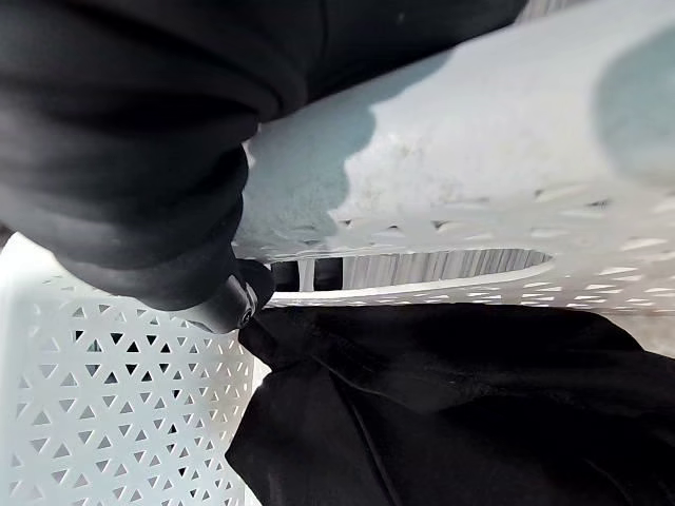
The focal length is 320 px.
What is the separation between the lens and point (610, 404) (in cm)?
14.8

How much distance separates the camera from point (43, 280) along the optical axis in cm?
12.3

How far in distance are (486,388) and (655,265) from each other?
89 mm

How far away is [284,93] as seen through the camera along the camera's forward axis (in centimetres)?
4.9

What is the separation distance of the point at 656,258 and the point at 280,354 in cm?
18.3

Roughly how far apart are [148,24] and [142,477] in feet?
0.686

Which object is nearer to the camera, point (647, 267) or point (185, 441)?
point (647, 267)

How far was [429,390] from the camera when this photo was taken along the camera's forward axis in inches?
6.23

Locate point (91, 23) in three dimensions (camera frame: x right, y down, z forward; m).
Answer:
(-0.022, -0.023, 0.029)

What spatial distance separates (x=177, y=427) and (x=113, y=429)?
0.042 m

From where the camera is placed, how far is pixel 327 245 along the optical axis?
9.0cm

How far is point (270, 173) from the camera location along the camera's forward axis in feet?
0.233

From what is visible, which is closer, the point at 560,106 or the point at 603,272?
the point at 560,106

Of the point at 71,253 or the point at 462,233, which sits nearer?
the point at 71,253

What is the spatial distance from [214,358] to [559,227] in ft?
0.676

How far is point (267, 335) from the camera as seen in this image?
21.4 cm

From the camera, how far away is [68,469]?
135mm

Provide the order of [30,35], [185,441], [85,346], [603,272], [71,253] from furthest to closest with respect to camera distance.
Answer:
[185,441]
[85,346]
[603,272]
[71,253]
[30,35]

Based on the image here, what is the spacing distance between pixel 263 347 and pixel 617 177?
20.1 cm

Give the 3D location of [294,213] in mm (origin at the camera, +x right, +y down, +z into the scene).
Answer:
(-8, -13, 77)

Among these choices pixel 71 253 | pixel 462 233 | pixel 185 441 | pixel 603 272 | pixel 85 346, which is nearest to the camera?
pixel 71 253

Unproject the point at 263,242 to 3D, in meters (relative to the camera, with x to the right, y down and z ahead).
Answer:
(-0.020, -0.007, 0.094)

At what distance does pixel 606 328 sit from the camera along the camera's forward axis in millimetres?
171
